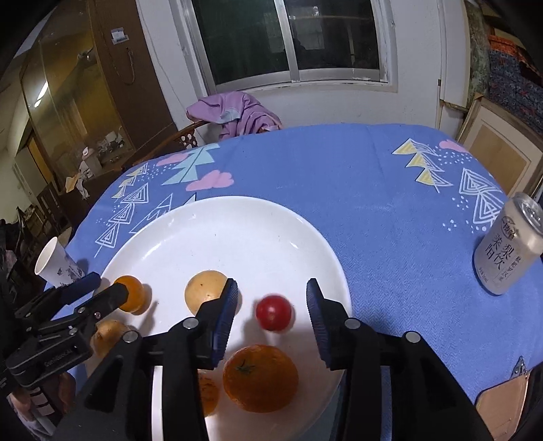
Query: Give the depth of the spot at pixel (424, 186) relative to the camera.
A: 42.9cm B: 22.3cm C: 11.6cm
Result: B: 22.3cm
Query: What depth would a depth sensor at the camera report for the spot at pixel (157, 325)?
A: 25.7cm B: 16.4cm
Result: B: 16.4cm
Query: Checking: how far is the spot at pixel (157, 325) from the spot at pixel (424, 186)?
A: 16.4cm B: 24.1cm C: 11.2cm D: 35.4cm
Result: D: 35.4cm
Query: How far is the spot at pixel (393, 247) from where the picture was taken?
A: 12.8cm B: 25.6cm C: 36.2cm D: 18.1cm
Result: D: 18.1cm
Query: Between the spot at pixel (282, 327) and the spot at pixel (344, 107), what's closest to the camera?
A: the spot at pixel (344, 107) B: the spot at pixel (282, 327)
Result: B: the spot at pixel (282, 327)
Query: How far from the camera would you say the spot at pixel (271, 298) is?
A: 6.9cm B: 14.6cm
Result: B: 14.6cm
